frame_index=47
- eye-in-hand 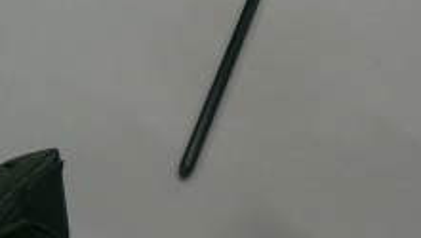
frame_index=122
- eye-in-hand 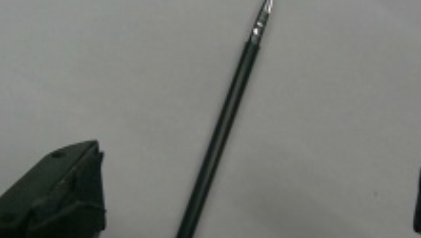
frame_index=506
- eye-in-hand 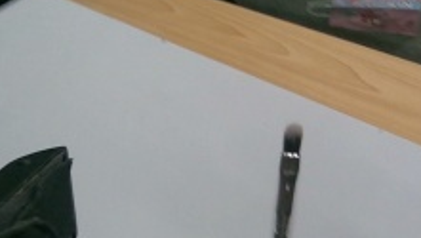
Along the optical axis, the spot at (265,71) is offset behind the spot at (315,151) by 9 centimeters.
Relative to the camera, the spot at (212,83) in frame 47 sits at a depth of 18 centimeters.
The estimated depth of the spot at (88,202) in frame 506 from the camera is 26 centimeters.
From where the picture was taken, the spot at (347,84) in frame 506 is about 33 centimeters away.
